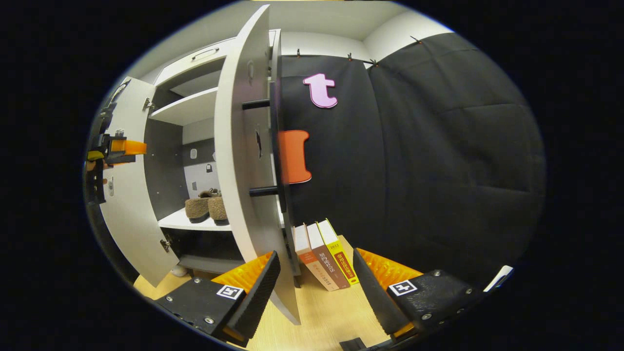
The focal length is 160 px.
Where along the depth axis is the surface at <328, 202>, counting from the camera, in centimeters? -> roughly 88.4 cm
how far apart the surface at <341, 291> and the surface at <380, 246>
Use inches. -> roughly 28.4 in
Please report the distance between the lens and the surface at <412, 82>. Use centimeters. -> roughly 66.0 cm
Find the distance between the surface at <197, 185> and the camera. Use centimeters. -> roughly 61.8 cm
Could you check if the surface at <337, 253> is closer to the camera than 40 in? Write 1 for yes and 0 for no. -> 1
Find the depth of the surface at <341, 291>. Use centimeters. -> roughly 42.9 cm
